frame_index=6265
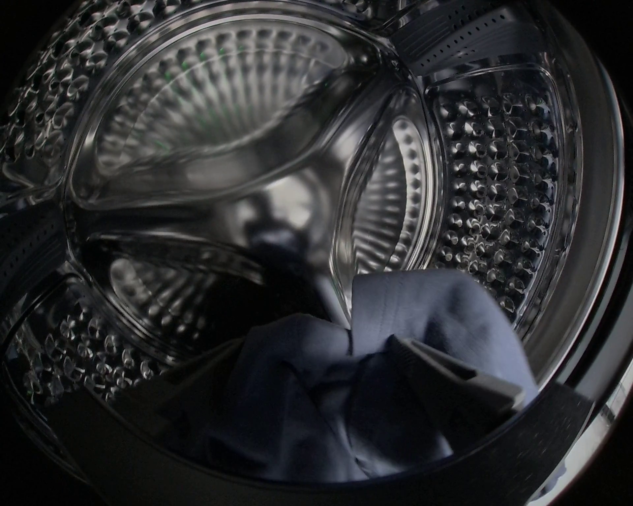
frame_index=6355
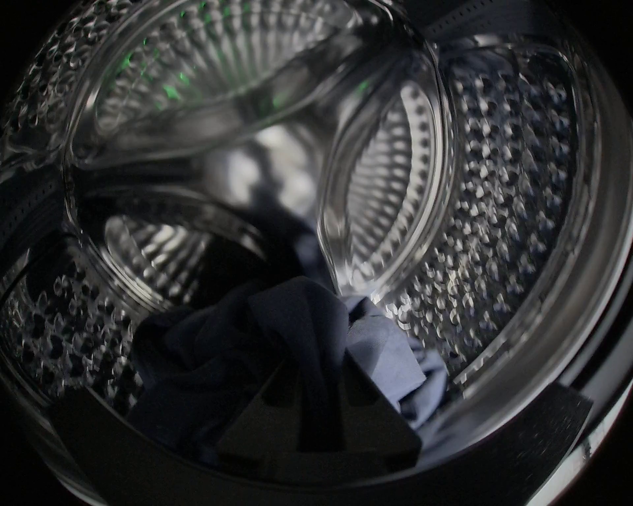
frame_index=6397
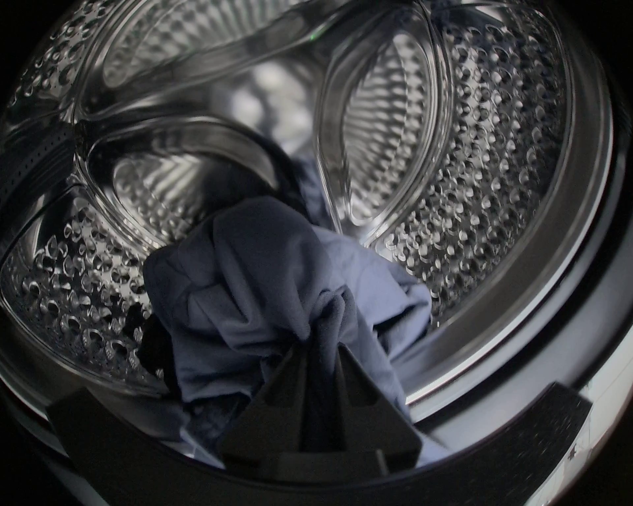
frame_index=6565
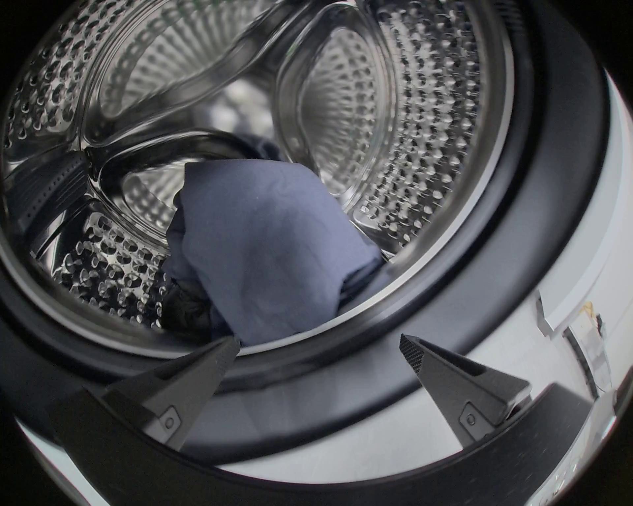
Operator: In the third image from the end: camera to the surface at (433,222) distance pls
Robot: ~9.6 in
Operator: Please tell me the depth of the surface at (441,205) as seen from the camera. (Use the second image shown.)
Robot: ~9.2 in
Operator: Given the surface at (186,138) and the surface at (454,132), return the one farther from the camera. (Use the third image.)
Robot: the surface at (454,132)
